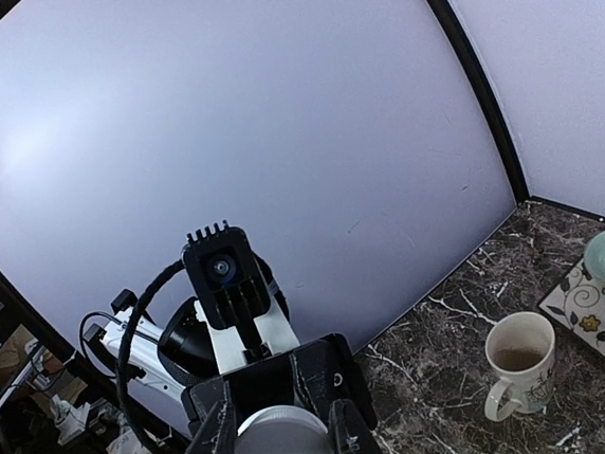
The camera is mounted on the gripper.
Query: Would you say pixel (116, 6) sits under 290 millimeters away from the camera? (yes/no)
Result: no
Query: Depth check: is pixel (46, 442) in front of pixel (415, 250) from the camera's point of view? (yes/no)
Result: no
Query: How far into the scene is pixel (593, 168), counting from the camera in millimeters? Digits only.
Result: 546
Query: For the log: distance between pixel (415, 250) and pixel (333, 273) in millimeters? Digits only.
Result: 189
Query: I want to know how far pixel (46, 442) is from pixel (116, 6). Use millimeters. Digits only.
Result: 3958
